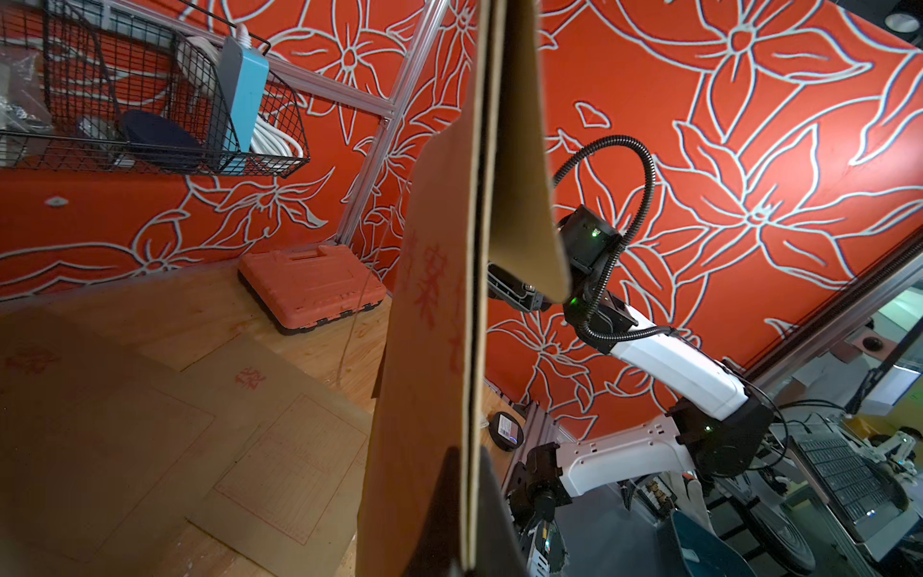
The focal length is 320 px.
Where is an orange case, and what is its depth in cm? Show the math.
Location: (309, 285)
Edges: (255, 294), (378, 279)
Size in the image = √((378 − 255)² + (294 − 279)²) = 124 px
Actual size ≈ 26.9 cm
Depth = focal length × actual size ÷ size in the image = 320 × 26.9 ÷ 124 = 69.4 cm
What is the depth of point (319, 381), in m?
0.60
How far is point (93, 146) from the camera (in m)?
0.34
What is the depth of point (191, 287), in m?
0.60
